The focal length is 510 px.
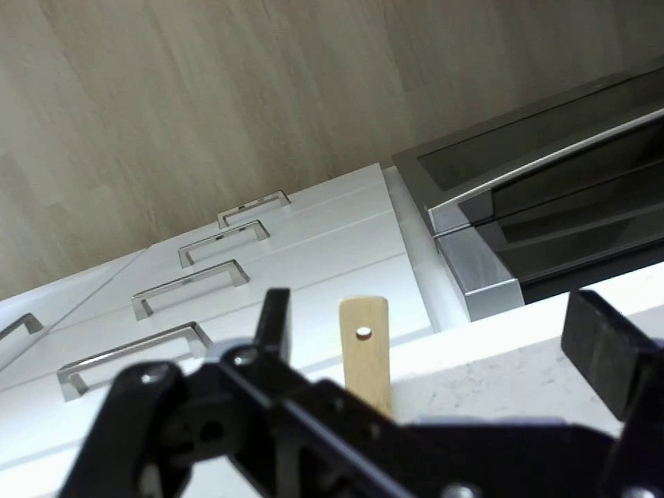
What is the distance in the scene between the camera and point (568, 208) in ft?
1.438

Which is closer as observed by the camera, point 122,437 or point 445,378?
point 122,437

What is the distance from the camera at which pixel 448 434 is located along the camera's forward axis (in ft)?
0.306

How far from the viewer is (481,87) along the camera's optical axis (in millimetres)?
1137

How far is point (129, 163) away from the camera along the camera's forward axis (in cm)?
122.2

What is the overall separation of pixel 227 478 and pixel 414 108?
39.39 inches

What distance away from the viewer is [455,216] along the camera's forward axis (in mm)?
485

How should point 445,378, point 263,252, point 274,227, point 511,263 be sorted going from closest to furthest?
point 445,378 < point 511,263 < point 263,252 < point 274,227

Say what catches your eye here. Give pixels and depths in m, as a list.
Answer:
- white counter (494, 387): 0.275 m
- wooden spoon (366, 357): 0.262 m

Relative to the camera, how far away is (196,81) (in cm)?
116.1

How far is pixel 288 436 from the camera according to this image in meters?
0.093

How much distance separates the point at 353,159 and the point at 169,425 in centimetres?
113.0

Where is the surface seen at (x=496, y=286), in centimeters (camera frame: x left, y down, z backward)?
(-11.3, 2.6, -35.0)

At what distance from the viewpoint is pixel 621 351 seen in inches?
5.07

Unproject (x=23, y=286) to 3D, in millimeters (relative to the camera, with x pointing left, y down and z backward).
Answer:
(804, 97, -1324)

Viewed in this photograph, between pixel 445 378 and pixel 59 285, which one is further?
pixel 59 285

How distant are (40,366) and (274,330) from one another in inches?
23.12

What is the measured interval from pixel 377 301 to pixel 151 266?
0.759m
